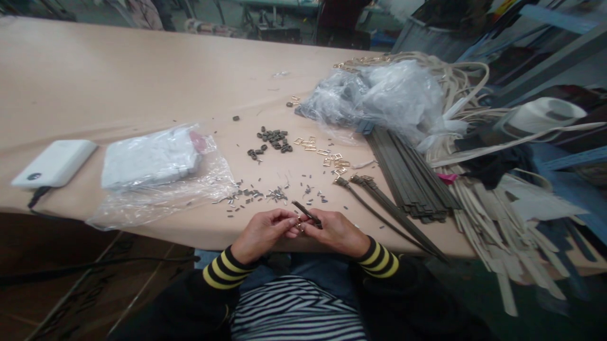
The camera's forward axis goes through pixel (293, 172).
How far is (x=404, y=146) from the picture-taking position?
0.385 metres

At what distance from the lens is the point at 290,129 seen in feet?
1.431

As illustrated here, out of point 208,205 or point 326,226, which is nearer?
point 326,226

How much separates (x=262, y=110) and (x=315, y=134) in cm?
20.7

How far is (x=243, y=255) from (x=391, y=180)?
347mm

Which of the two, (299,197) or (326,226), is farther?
(299,197)

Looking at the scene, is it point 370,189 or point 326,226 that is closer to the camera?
point 326,226

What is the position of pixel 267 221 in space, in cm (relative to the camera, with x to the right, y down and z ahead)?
(-4.1, 10.2, 23.8)

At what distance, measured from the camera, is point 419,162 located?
1.166ft

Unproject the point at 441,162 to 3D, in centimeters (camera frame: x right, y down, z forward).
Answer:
(33.1, -3.1, 33.8)

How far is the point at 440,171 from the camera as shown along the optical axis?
343 mm

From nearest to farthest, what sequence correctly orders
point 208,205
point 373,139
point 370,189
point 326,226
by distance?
1. point 326,226
2. point 208,205
3. point 370,189
4. point 373,139

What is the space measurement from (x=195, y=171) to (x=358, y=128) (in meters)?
0.444

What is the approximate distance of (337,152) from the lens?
1.325 feet

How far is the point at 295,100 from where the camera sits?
1.721 ft

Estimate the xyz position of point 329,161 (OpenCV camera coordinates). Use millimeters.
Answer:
(90, -39, 380)

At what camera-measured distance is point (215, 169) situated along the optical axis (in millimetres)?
347

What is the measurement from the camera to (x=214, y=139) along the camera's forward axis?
400mm

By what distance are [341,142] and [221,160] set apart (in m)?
0.320

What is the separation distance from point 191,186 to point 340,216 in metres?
0.303

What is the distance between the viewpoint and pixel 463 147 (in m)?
0.324

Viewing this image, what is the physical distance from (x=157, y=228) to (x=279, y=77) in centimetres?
75.9

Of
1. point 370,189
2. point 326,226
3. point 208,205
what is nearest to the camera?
point 326,226
